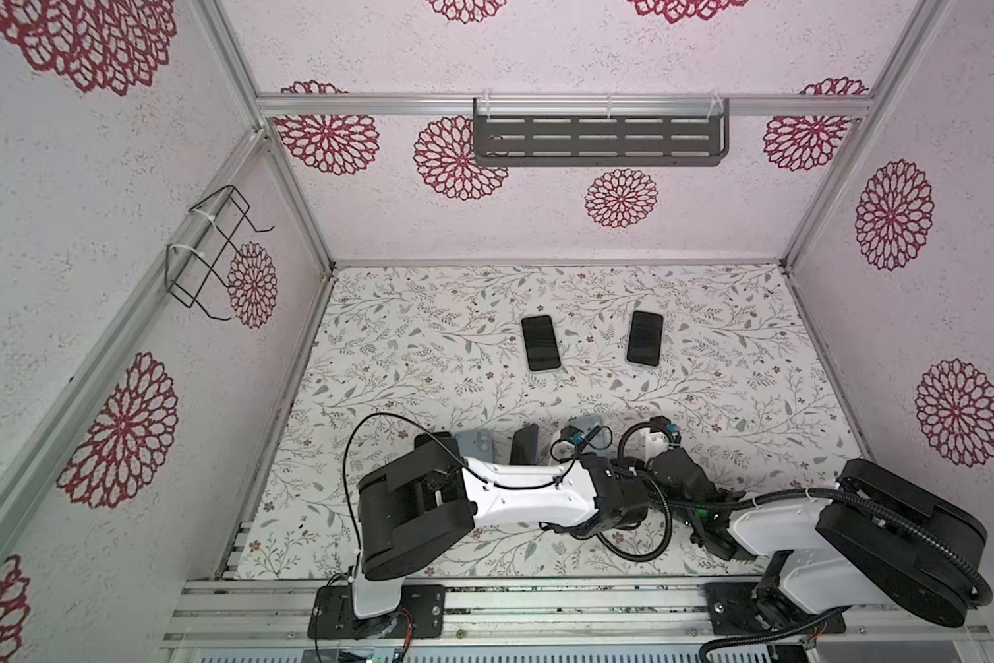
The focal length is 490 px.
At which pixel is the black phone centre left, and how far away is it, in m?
(541, 347), 1.069 m
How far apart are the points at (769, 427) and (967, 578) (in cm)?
56.0
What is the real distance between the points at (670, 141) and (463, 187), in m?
0.46
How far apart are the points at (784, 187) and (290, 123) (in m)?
1.07
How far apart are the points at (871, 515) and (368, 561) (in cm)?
50.6
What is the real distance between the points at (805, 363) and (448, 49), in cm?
95.5
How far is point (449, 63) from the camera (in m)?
0.90
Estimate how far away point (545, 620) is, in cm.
75.6
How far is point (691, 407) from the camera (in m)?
0.99
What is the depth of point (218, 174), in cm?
85.6
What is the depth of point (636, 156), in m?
0.95
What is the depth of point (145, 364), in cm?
70.6
